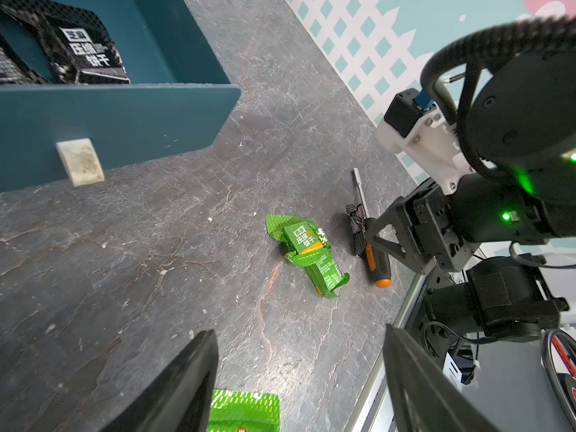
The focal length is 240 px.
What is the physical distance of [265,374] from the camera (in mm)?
222

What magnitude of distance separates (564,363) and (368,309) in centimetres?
60.4

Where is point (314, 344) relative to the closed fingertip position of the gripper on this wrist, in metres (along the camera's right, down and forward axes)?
(0.026, 0.080, 0.163)

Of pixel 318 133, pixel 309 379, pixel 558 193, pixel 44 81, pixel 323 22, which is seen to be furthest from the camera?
pixel 323 22

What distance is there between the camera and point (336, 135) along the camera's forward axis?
455 mm

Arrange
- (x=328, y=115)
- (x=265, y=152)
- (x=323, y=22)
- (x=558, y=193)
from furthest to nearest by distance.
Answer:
(x=323, y=22) → (x=328, y=115) → (x=265, y=152) → (x=558, y=193)

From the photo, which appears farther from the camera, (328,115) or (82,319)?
(328,115)

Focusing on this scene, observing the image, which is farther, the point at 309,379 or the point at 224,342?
the point at 309,379

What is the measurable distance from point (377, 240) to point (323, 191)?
0.119 m

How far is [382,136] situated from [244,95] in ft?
0.756

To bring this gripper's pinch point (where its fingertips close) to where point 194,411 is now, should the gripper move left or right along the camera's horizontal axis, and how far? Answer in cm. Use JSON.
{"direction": "left", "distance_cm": 3.5}

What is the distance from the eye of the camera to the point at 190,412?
82 millimetres

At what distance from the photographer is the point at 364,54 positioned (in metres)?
0.591

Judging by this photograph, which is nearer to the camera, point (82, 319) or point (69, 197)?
point (82, 319)

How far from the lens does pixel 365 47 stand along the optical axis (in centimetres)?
58.3

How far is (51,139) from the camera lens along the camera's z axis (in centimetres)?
12.2

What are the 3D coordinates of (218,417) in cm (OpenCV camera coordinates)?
(-5.2, 14.3, 18.8)

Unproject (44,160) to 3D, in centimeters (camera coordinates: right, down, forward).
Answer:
(-13.1, -2.8, 13.3)

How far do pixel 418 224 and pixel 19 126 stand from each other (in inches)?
10.17

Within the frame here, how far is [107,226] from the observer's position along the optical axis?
0.678 feet

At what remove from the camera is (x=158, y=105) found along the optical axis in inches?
5.35

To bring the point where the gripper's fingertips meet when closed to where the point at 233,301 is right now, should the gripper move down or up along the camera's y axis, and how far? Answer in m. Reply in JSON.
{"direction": "down", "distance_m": 0.028}

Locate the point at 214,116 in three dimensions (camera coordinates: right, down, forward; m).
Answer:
(-0.053, -0.067, 0.175)

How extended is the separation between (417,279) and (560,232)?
0.898ft

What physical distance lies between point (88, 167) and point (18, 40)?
99mm

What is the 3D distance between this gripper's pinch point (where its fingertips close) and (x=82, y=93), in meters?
0.136

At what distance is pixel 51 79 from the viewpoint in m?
0.149
